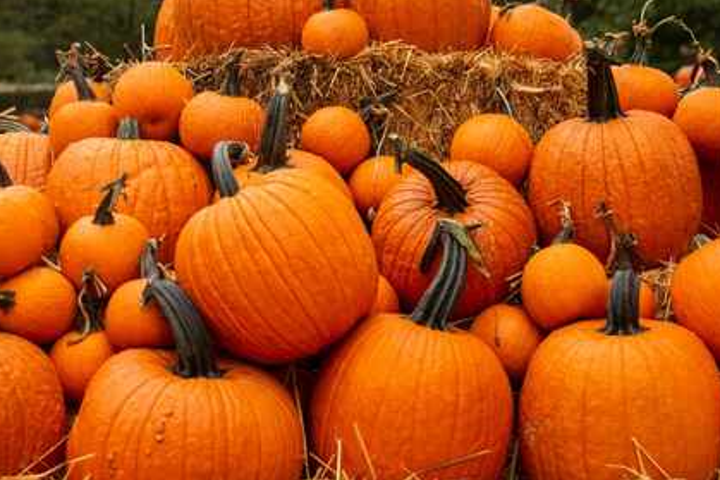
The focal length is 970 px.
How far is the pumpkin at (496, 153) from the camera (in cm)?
281.7
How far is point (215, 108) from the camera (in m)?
2.789
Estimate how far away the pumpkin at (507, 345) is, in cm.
241.0
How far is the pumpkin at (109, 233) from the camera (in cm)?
240.0
